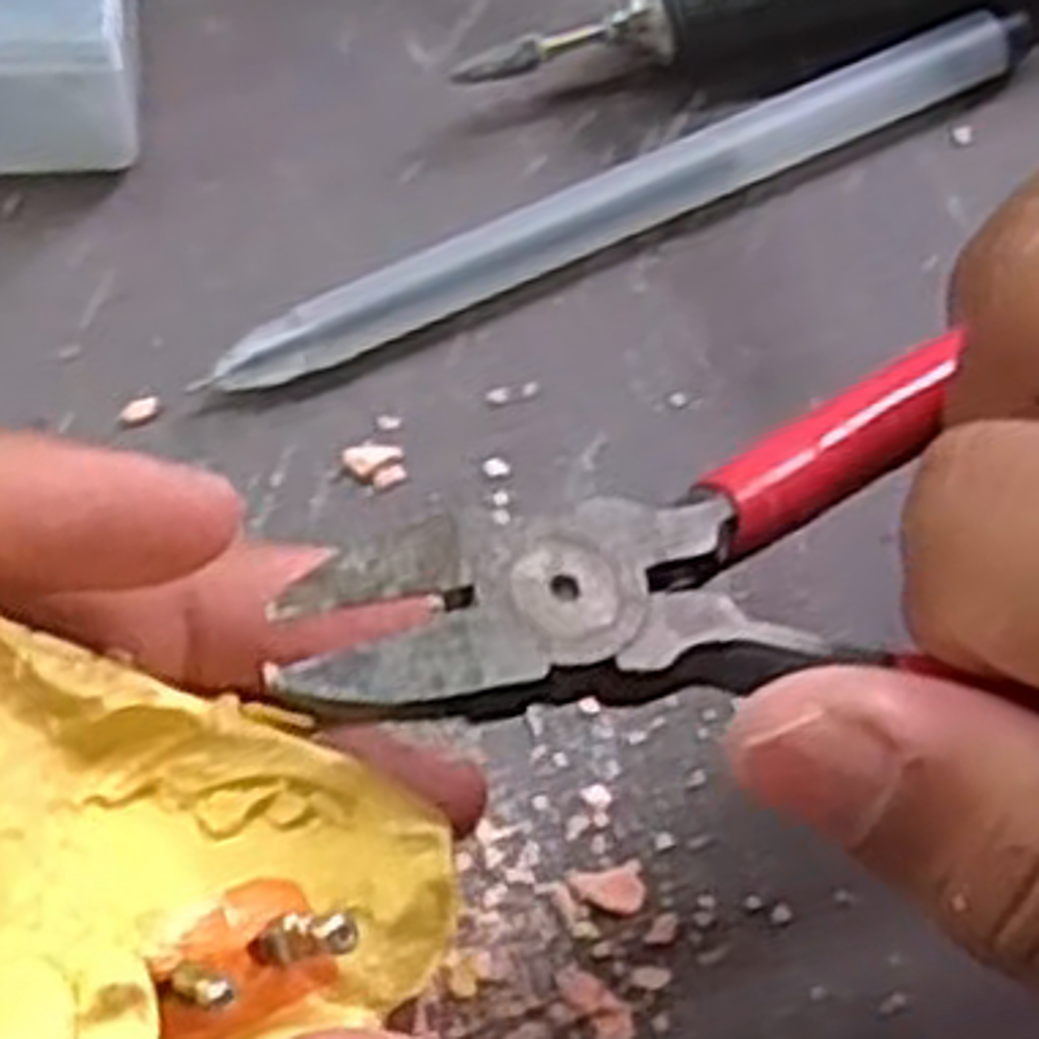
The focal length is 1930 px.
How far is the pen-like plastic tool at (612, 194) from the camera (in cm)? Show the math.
Edges: (208, 385), (1026, 29)
True span parallel to the image plane: about 12.5 cm
Span in pixels = sqrt((1026 - 208)^2 + (385 - 29)^2) = 892 px
Distance = focal length * true span / span in pixels = 1930 * 12.5 / 892 = 27.0 cm
